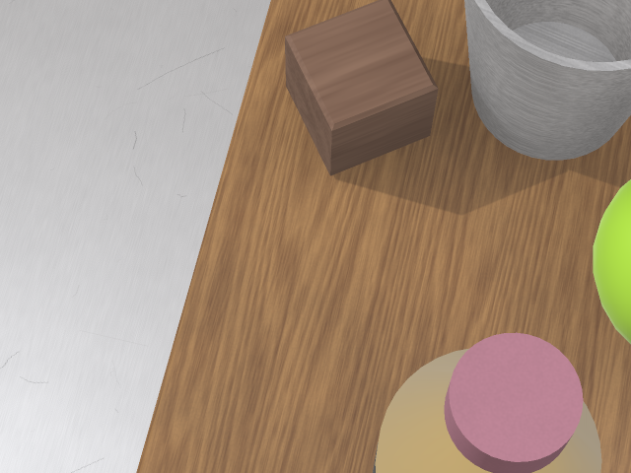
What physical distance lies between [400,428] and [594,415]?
0.15 metres

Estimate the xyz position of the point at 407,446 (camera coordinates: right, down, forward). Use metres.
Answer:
(0.023, 0.052, 0.377)

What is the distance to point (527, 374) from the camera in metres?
0.34

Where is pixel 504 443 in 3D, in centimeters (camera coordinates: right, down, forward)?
(4.2, 4.6, 33.8)

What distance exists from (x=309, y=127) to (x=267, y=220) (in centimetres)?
3.7

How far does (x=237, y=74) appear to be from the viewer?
54.44 inches

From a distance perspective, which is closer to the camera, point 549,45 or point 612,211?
point 612,211

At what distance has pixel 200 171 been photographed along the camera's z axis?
1.35m

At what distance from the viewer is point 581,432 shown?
1.231ft

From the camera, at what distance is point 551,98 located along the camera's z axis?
49.4cm

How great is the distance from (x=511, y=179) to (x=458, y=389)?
21.9 cm

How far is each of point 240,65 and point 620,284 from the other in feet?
3.06

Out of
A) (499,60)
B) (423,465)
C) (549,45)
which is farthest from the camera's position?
(549,45)

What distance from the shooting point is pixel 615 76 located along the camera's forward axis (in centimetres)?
47.1

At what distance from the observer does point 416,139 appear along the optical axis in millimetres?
554

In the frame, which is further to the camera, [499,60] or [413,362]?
[413,362]

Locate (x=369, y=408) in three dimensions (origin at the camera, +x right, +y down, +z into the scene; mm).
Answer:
(18, 58, 519)

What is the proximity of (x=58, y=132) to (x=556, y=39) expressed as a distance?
85.3 cm

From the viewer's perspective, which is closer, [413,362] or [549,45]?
[413,362]

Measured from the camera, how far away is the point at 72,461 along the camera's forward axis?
4.093 ft

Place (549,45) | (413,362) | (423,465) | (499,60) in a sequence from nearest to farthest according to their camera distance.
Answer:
(423,465) → (499,60) → (413,362) → (549,45)

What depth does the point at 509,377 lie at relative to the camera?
0.34 m

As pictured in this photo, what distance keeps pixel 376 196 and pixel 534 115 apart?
0.07 meters
